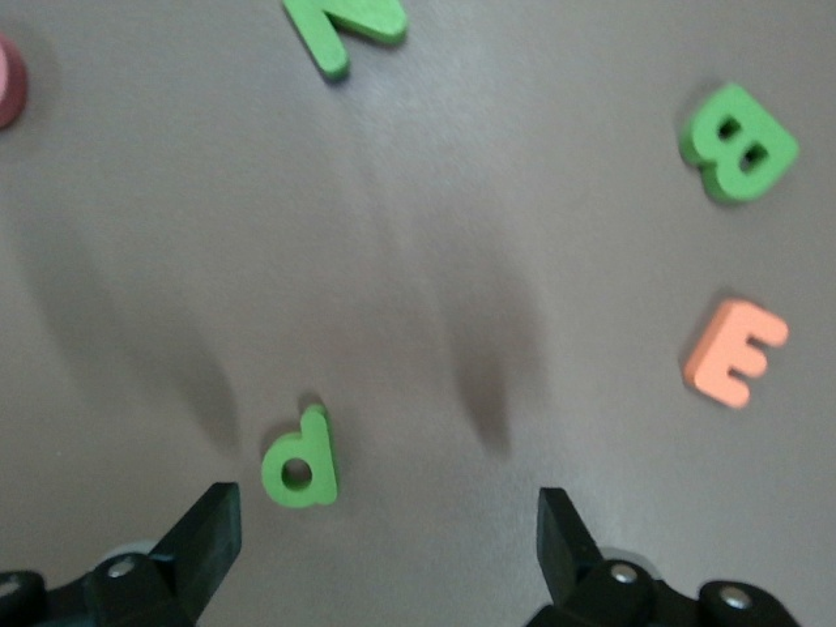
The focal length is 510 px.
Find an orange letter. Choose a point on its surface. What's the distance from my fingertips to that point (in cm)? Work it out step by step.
Where the fingertips would meet: pixel (390, 510), depth ≈ 16.4 cm
Orange letter: pixel (724, 352), depth ≈ 16.3 cm
Forward = object depth - fingertip depth = 16.3 - 16.4 = -0.1 cm
Right of the fingertips ≈ 10.8 cm
Down from the fingertips ≈ -5.2 cm
Total distance = sqrt(forward^2 + right^2 + down^2) = sqrt((-0.1)^2 + 10.8^2 + (-5.2)^2) = 12.0 cm
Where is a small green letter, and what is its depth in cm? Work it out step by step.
Pixel: (738, 144)
Edge pixels: (698, 112), (771, 185)
Size in the image = sqrt((771 - 698)^2 + (185 - 112)^2) = 103 px
Physical size ≈ 3.3 cm
Distance from the camera = focal length * physical size / size in the image = 510 * 3.3 / 103 = 16.3 cm
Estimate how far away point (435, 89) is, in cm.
15.7
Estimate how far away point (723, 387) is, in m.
0.165
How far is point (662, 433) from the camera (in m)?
0.175
